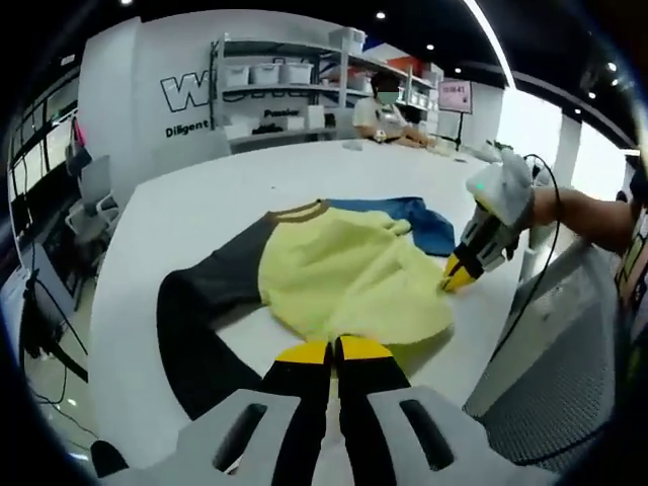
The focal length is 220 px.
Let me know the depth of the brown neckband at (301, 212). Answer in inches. 17.2
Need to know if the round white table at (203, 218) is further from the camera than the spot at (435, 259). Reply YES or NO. YES
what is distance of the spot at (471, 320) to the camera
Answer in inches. 8.8
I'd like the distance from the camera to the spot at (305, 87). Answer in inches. 73.8
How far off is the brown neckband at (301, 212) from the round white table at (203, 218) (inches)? 8.8
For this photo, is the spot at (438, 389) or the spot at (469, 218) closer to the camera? spot at (438, 389)
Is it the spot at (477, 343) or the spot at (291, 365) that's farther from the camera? spot at (477, 343)
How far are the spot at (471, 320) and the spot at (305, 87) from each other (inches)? 97.0
